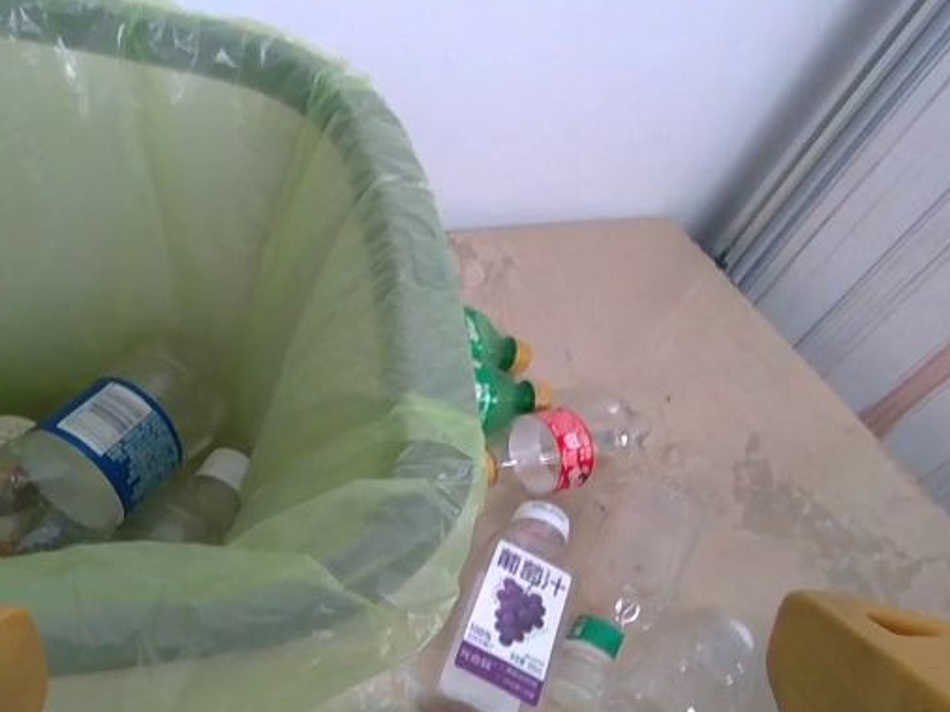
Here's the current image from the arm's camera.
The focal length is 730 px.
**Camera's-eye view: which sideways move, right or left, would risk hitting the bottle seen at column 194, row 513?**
left

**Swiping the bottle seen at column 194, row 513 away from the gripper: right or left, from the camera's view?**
left

